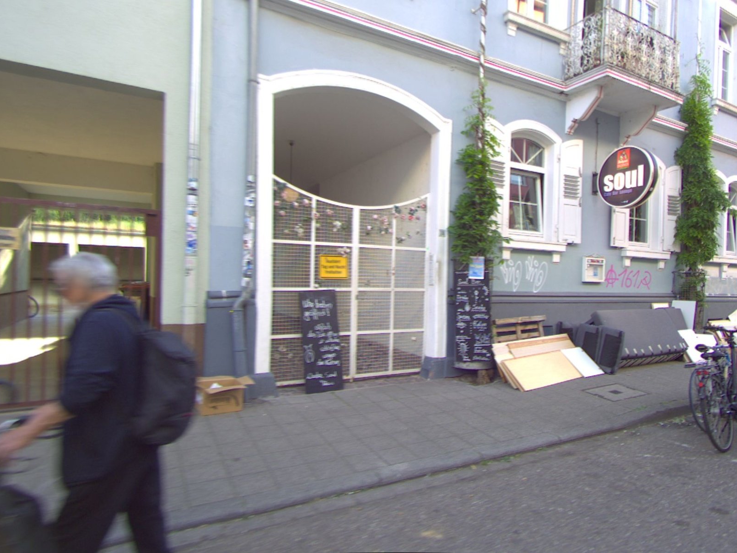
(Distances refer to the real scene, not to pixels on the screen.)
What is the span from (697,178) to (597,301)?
359 cm

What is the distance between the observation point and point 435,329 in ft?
21.4

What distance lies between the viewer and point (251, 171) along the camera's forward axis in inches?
204

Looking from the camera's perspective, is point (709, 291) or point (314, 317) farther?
point (709, 291)

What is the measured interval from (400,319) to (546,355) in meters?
2.36

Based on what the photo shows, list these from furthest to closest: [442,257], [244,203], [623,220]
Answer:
[623,220], [442,257], [244,203]

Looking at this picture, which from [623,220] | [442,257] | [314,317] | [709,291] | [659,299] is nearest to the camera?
[314,317]

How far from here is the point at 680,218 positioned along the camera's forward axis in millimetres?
8983

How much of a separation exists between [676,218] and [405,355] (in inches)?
255

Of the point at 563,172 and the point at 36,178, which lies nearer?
the point at 563,172

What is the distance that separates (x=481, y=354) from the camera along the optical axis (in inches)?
246

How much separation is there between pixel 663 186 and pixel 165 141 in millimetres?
9065

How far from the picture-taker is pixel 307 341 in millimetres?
5752

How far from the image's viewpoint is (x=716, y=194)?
859 centimetres

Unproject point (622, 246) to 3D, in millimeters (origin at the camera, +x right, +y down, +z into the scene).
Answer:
(4822, -540, 8271)

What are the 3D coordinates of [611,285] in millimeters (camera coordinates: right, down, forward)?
(4599, 153, 8268)

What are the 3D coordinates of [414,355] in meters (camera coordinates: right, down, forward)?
(0.72, 1.18, 6.98)

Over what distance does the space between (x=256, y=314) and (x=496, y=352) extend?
3263 millimetres

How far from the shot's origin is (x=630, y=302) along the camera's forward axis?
8.44m

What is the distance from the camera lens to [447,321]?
651 centimetres

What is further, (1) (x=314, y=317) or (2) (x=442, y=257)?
(2) (x=442, y=257)

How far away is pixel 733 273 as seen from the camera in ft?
33.9

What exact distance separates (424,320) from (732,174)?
9005mm
